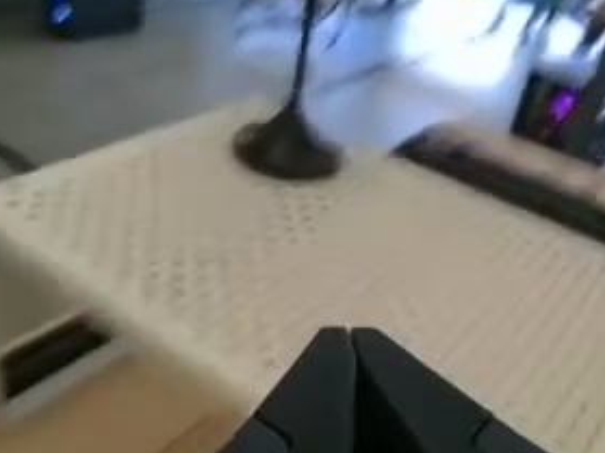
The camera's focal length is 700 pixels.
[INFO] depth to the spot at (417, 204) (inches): 16.9
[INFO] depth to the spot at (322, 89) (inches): 139.7
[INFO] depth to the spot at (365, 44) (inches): 171.5
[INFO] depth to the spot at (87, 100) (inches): 117.5
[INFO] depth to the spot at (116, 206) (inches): 14.5
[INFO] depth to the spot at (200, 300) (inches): 12.3
